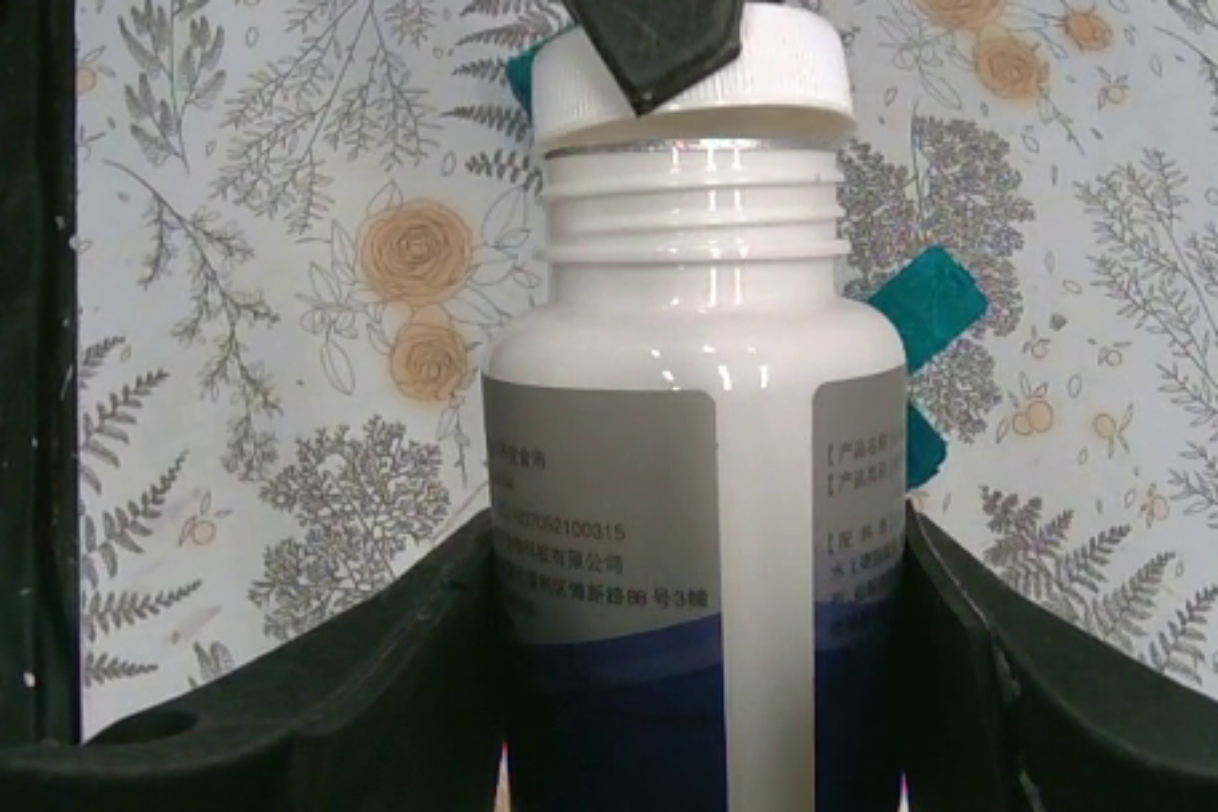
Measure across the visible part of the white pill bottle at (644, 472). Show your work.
Actual span ≈ 4.6 cm
Edges: (491, 481), (904, 457)
Span in pixels = √((904 − 491)² + (481 − 457)²) = 414 px
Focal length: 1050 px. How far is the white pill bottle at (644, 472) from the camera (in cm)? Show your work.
Distance from the camera = focal length × actual span / span in pixels = 1050 × 4.6 / 414 = 11.7 cm
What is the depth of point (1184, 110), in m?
0.413
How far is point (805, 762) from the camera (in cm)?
11.3
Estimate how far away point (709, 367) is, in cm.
10.3
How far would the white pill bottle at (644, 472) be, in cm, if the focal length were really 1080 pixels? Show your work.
Distance from the camera = focal length × actual span / span in pixels = 1080 × 4.6 / 414 = 12.0 cm
